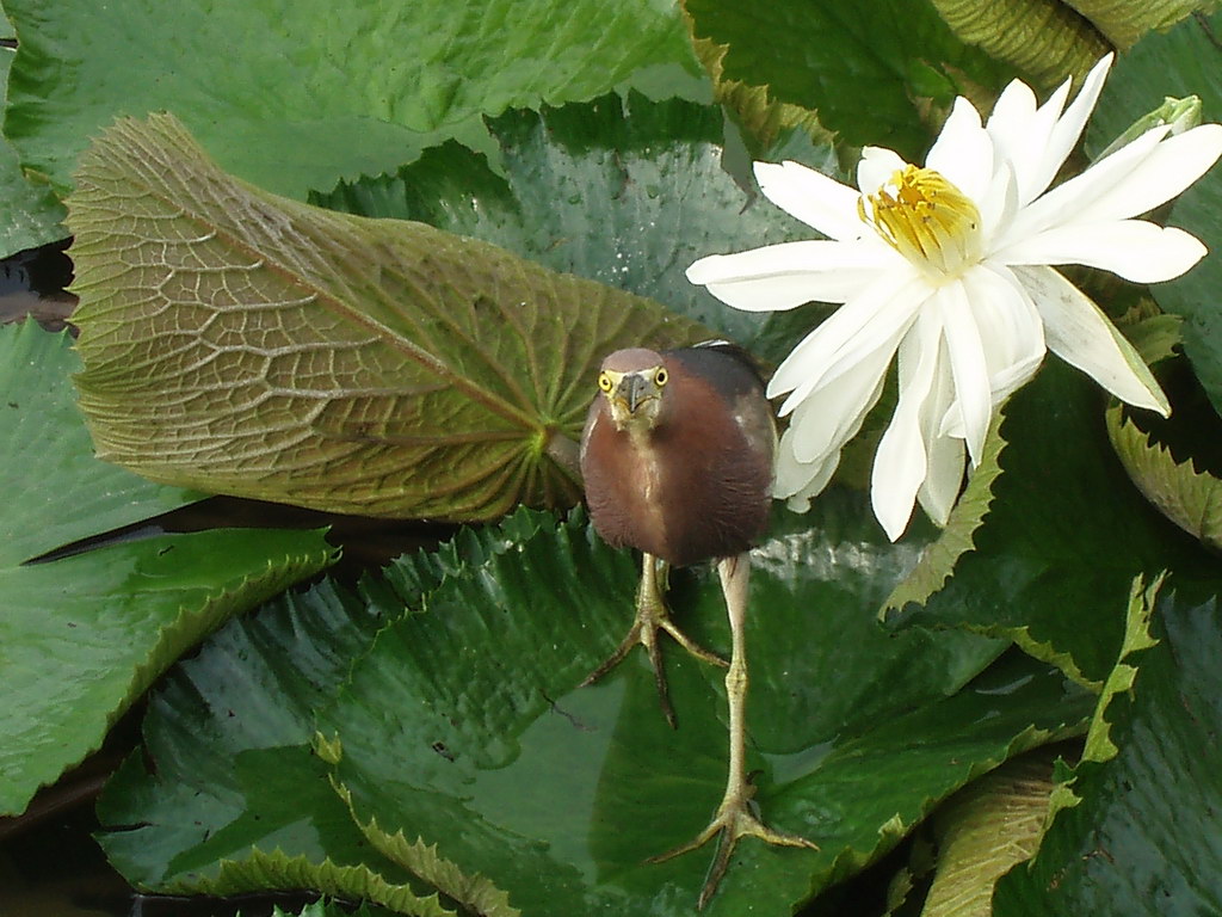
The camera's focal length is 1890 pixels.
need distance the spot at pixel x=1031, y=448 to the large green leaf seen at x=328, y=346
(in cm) 26.1 centimetres or so.
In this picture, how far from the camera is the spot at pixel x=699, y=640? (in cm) Close to 72.5 centimetres.
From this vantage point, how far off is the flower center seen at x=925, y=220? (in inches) It's 23.6 inches away.
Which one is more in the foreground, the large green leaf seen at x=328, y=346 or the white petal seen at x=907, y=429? The white petal, it seems.
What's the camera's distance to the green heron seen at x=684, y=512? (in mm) It's roughly 647 millimetres from the lens.
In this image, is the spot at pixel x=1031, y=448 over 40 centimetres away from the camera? yes
